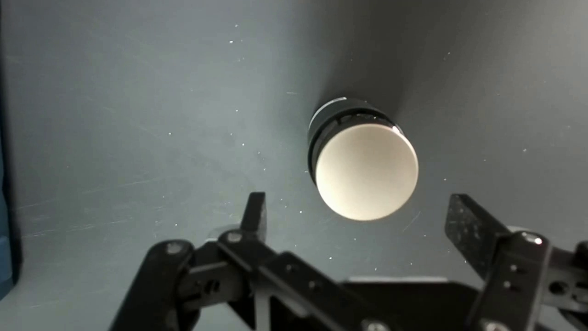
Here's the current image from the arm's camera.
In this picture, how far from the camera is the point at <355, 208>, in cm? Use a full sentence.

Seen from the camera, the point at <355, 208> lies at a depth of 18.6 cm.

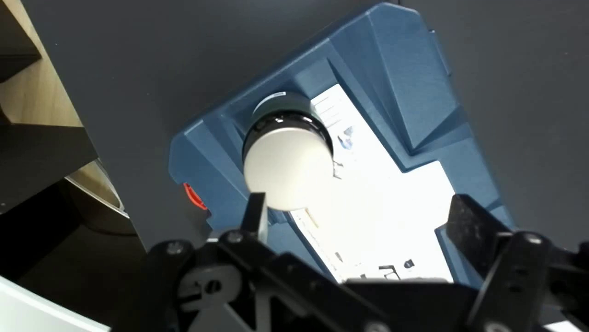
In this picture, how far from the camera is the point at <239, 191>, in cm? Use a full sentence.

Seen from the camera, the point at <239, 191> lies at a depth of 34.6 cm.

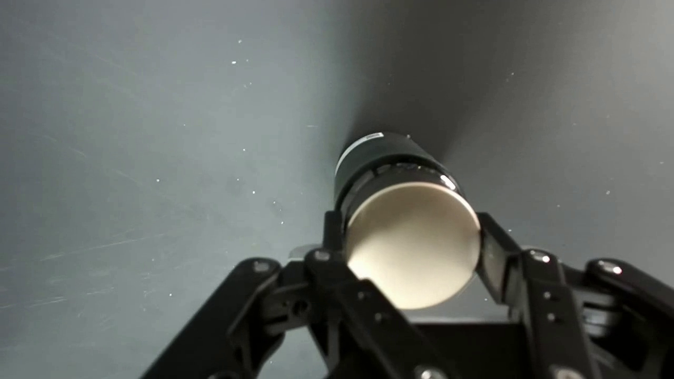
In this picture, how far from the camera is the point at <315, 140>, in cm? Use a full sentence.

Seen from the camera, the point at <315, 140> lies at a depth of 25.8 cm.

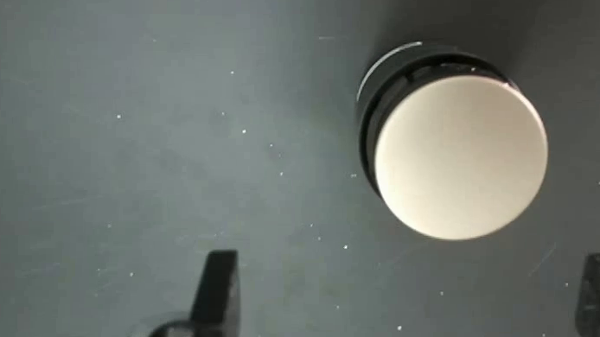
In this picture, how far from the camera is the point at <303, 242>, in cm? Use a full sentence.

Seen from the camera, the point at <303, 242> lies at a depth of 34.4 cm.

